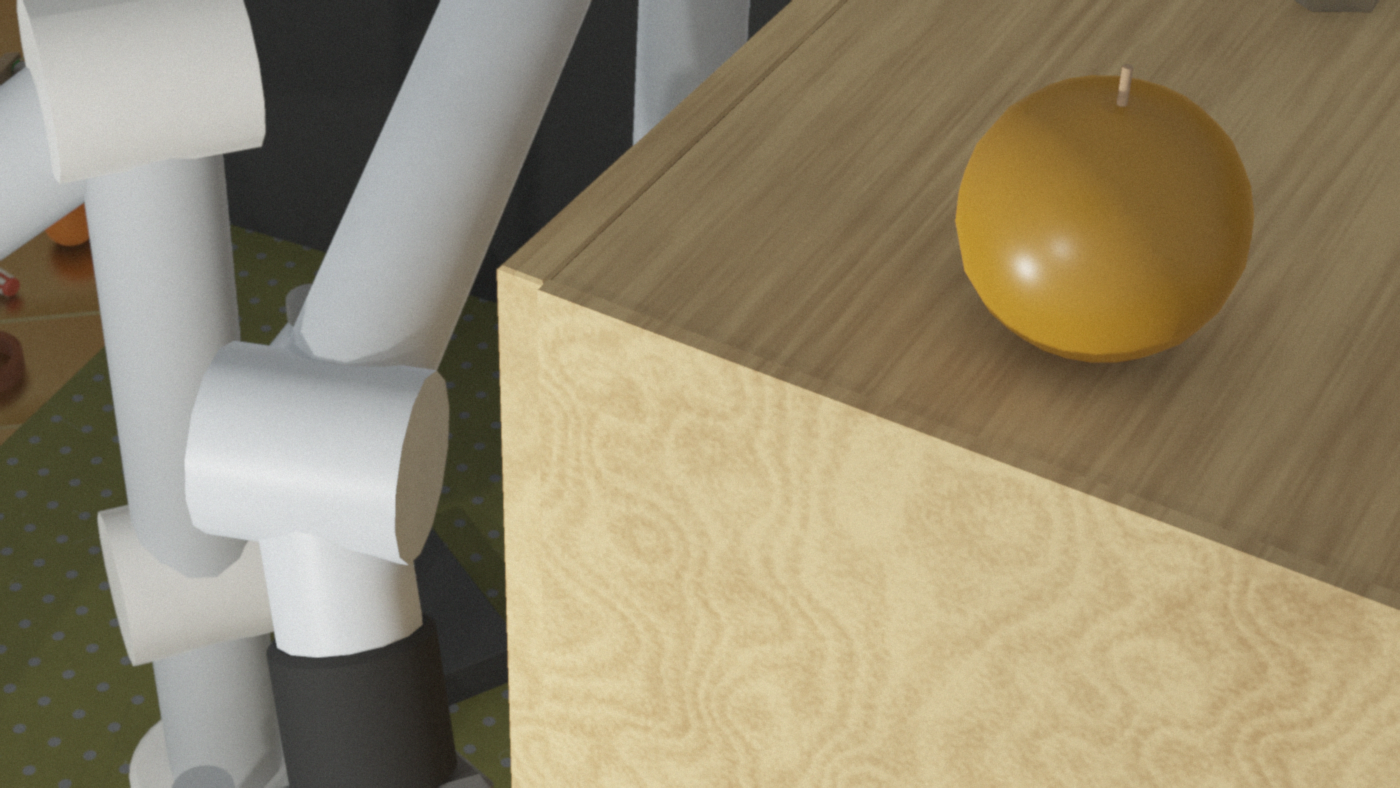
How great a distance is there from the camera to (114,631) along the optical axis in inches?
57.73

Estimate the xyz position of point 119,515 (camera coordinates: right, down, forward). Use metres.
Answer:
(-0.289, 0.061, 1.228)

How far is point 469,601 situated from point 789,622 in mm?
827

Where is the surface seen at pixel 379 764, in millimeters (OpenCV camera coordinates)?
(-118, 136, 907)

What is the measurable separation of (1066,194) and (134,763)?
90.1cm

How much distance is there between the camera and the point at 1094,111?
22.75 inches

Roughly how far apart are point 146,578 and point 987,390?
2.308ft

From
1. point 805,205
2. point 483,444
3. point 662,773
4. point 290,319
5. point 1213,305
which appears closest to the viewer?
point 1213,305

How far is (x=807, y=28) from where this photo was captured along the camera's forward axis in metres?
0.731

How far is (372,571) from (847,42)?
0.291 meters

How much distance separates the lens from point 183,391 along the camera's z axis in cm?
113.2

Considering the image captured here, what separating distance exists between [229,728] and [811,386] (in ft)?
2.499

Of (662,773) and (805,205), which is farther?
(662,773)

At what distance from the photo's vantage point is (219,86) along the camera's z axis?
1.021 metres

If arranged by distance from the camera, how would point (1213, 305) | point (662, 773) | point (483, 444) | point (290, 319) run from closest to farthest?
point (1213, 305), point (662, 773), point (290, 319), point (483, 444)

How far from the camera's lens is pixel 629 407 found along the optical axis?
632 mm

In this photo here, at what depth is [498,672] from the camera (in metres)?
1.432

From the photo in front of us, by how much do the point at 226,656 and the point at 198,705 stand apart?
37mm

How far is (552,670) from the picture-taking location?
0.709 metres

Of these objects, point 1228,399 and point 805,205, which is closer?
point 1228,399

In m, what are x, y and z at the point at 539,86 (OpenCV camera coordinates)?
(-0.063, -0.121, 0.973)

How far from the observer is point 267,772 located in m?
1.326

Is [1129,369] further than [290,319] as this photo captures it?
No
